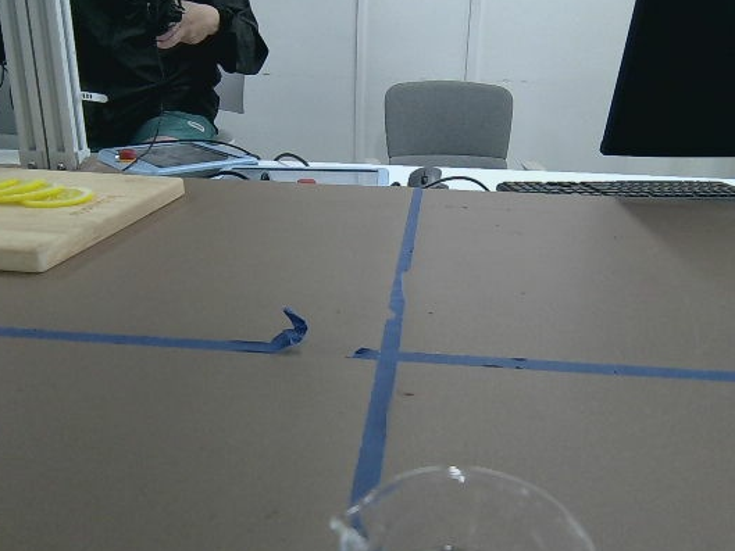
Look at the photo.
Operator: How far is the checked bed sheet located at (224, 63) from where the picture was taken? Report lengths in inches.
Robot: No checked bed sheet in view, so I can't say.
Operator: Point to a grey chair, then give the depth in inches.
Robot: (449, 120), 86.4 in
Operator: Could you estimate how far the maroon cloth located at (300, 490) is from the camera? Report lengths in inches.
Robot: I can't find the maroon cloth in this picture.
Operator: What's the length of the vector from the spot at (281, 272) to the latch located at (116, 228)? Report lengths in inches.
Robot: This image doesn't seem to have a latch in it.
